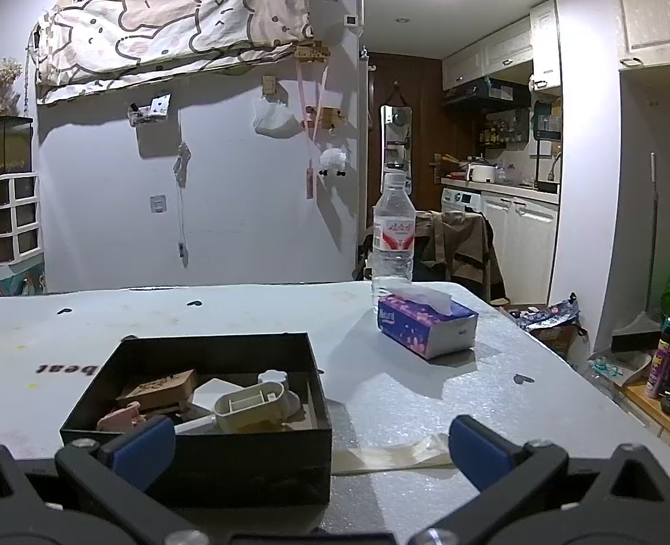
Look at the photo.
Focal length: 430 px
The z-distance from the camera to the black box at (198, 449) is 25.4 cm.
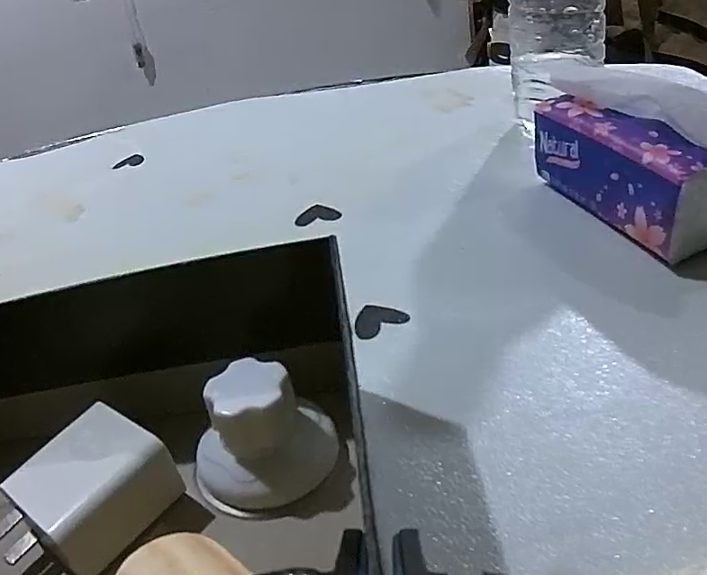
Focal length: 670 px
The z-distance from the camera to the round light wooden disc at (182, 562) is 17.0 cm.
